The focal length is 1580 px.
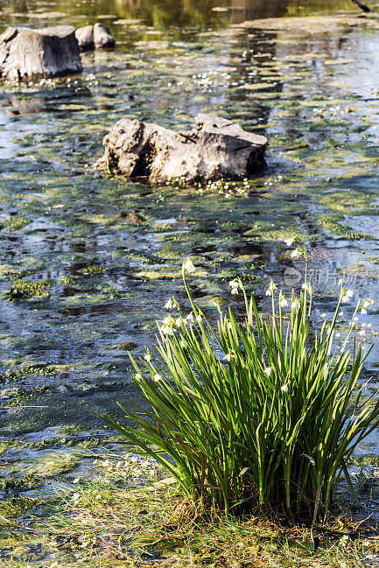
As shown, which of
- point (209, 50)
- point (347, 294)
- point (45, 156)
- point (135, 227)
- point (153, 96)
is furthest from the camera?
point (209, 50)

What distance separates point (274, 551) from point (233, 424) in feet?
1.87

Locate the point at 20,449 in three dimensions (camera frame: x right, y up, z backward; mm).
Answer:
(-952, -933, -8903)

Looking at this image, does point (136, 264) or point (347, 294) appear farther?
point (136, 264)

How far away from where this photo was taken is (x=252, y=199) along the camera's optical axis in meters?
17.0

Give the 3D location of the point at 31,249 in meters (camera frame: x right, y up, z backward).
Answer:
(-1.50, 0.32, -14.94)

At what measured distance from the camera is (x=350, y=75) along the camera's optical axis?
27328mm

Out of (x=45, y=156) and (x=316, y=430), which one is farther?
(x=45, y=156)

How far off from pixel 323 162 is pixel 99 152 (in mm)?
3145

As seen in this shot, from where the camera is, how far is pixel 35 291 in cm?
1323

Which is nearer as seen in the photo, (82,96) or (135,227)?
(135,227)

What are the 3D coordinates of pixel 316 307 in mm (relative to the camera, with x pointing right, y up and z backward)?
(969, -180, -12056)

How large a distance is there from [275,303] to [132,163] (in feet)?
22.5

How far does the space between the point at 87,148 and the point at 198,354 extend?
46.4ft

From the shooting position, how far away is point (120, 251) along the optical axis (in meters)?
14.7

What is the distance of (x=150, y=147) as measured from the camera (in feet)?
62.2

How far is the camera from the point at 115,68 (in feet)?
97.0

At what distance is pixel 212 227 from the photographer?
15.6m

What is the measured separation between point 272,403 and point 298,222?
29.6 feet

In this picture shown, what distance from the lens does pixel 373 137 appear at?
20586 millimetres

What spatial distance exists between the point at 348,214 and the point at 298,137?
5.11 meters

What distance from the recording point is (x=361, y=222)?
1562 centimetres

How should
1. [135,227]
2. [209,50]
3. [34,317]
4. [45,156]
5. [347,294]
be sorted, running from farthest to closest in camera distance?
[209,50], [45,156], [135,227], [34,317], [347,294]
